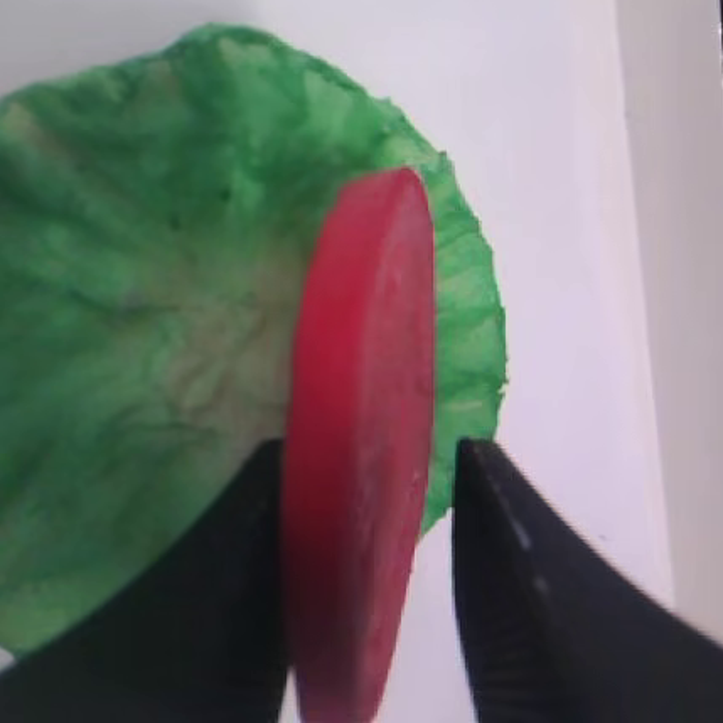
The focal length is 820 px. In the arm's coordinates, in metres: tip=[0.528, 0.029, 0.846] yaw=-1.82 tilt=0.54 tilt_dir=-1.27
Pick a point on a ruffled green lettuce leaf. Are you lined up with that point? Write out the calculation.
Ruffled green lettuce leaf: pixel (88, 369)
Going straight down, the gripper lands at: (286, 412)
Gap right in the picture: about -0.035 m
Gap up in the picture: about 0.012 m
Picture right, in the arm's axes = (cos(yaw), sin(yaw)) = (cos(-1.82), sin(-1.82)) = (-0.247, -0.969)
Picture up, in the arm's axes = (-sin(yaw), cos(yaw)) = (0.969, -0.247)
Move = gap right * picture right + gap up * picture up = -0.035 * (-0.247, -0.969) + 0.012 * (0.969, -0.247) = (0.020, 0.031) m
Target = tip + move = (0.528, 0.029) + (0.020, 0.031) = (0.548, 0.060) m
Distance to move = sqrt(0.020^2 + 0.031^2) = 0.037 m
Lined up (within 0.02 m)? 0.037 >= 0.02, so no
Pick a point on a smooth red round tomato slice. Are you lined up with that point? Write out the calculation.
Smooth red round tomato slice: pixel (354, 455)
Going straight down, the gripper lands at: (286, 412)
Gap right in the picture: about -0.018 m (measured parallel to the ground, though from here the point appears right of the landing spot)
Gap up in the picture: about 0.013 m (measured parallel to the ground, though from here the point appears below the landing spot)
Picture right, in the arm's axes = (cos(yaw), sin(yaw)) = (cos(-1.82), sin(-1.82)) = (-0.247, -0.969)
Picture up, in the arm's axes = (-sin(yaw), cos(yaw)) = (0.969, -0.247)
Move = gap right * picture right + gap up * picture up = -0.018 * (-0.247, -0.969) + 0.013 * (0.969, -0.247) = (0.017, 0.014) m
Target = tip + move = (0.528, 0.029) + (0.017, 0.014) = (0.545, 0.043) m
Distance to move = sqrt(0.017^2 + 0.014^2) = 0.022 m
Lined up (within 0.02 m)? 0.022 >= 0.02, so no
